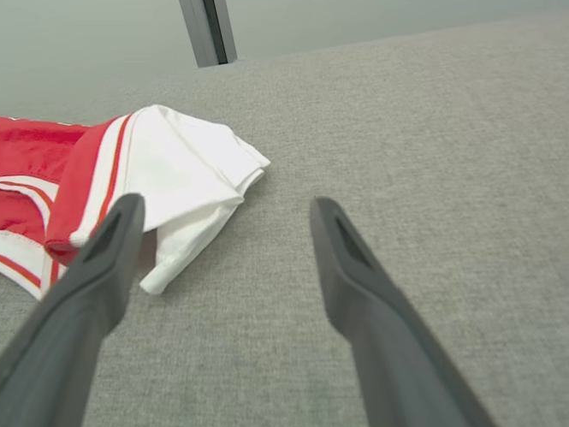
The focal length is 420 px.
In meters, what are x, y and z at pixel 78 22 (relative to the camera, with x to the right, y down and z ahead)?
(-0.333, -0.309, 0.619)

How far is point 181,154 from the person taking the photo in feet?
0.644

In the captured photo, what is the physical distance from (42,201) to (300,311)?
155 mm

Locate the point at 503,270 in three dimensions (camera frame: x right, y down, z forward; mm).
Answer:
(84, 22, 175)

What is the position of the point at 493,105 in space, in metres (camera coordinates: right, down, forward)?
(0.123, -0.065, 0.260)

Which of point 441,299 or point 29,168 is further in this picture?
point 29,168

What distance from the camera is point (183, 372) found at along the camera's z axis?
0.157 meters

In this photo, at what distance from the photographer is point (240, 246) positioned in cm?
19.8

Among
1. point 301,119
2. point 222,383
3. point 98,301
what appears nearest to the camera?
point 98,301

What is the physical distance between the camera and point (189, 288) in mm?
183

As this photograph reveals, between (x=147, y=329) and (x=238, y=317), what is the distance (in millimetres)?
38

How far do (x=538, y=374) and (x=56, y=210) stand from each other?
197 millimetres

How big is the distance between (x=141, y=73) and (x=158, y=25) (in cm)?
9.0

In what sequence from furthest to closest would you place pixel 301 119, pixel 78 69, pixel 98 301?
pixel 78 69 > pixel 301 119 > pixel 98 301

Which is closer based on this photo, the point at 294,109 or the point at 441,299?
the point at 441,299

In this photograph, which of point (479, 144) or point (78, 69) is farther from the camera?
point (78, 69)

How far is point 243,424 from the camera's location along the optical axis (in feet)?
0.473

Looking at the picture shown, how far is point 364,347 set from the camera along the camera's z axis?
7.9 cm

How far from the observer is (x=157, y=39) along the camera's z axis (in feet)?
2.114

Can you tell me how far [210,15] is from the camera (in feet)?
2.106

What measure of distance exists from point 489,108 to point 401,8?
452 millimetres

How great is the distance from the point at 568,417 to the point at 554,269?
0.056m

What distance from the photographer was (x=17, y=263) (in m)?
0.195
